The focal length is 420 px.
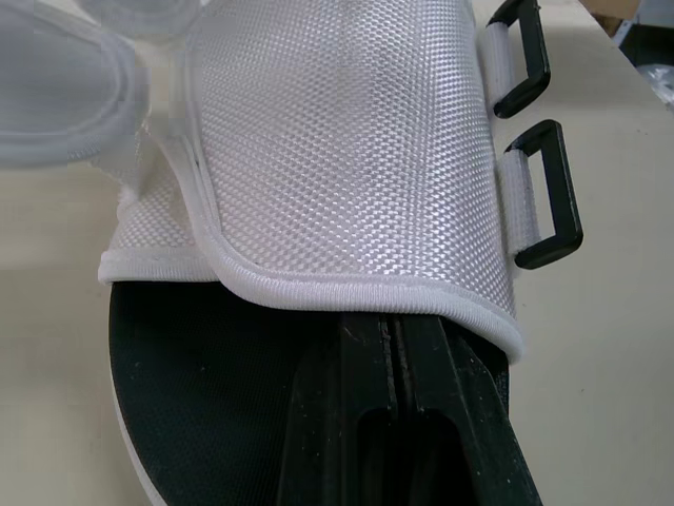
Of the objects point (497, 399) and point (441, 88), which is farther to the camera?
point (441, 88)

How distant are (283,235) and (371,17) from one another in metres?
0.063

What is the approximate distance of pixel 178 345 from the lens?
0.101 metres

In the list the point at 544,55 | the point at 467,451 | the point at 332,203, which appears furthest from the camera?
the point at 544,55

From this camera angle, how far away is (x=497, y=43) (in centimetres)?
13.0

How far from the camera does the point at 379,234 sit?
0.077 metres

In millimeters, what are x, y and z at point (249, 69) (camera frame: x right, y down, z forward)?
(-22, -48, 104)

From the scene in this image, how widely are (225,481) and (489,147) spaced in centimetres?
10.1

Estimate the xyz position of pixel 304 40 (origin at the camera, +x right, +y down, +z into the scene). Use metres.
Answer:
(-0.008, -0.054, 0.102)

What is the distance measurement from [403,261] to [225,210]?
40mm

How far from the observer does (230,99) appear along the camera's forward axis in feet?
0.332

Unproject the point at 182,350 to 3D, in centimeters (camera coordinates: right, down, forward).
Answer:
(-3.8, 2.3, 10.0)

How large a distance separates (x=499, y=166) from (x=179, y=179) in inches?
3.25

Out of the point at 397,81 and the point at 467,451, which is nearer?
the point at 467,451

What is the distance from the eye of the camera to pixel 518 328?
8.6 centimetres

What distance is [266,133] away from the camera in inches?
3.70

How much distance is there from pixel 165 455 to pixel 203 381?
1.7cm

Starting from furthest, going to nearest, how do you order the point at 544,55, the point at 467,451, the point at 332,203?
the point at 544,55 > the point at 332,203 > the point at 467,451

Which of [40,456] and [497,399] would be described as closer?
[497,399]

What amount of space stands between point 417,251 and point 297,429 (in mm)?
38

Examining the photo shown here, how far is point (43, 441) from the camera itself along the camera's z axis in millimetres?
134

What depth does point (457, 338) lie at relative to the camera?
0.072m

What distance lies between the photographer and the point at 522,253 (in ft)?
0.328
